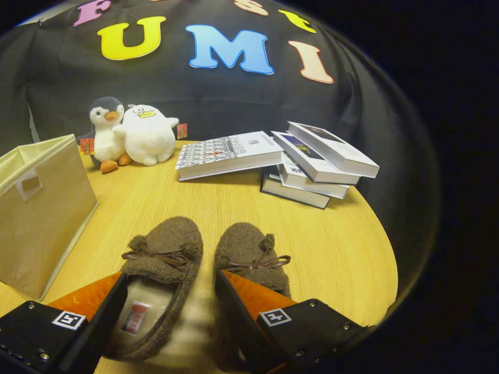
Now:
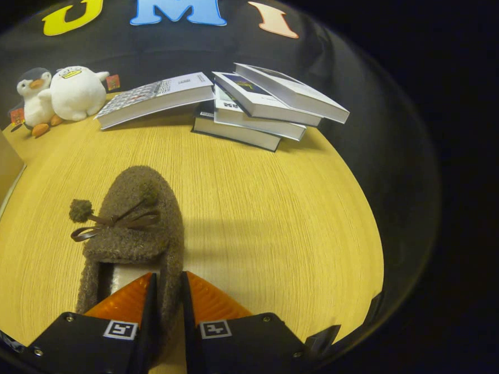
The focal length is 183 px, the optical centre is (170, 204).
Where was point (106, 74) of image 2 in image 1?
[176, 121]
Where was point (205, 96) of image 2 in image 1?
[275, 160]
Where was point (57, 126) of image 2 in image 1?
[125, 166]
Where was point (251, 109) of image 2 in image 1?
[313, 175]
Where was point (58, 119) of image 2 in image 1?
[127, 159]
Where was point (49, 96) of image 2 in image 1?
[124, 133]
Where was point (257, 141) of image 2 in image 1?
[311, 200]
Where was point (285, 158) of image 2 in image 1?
[331, 214]
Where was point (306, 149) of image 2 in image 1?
[346, 205]
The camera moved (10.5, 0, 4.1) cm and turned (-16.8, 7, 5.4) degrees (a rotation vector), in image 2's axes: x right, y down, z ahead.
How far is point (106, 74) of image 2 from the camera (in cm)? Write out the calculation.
In image 1: (176, 121)
Lens distortion: too large to triangulate
Depth ≈ 35.0 cm
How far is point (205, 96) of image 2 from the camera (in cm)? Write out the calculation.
In image 1: (275, 160)
Lens distortion: too large to triangulate
Depth ≈ 26.4 cm
